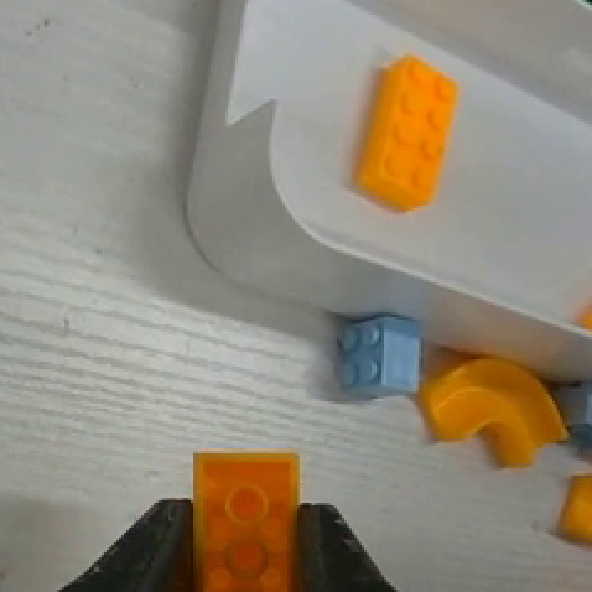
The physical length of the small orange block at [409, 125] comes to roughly 34 mm.
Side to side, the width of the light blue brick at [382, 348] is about 19 mm.
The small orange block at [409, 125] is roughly 19 mm across.
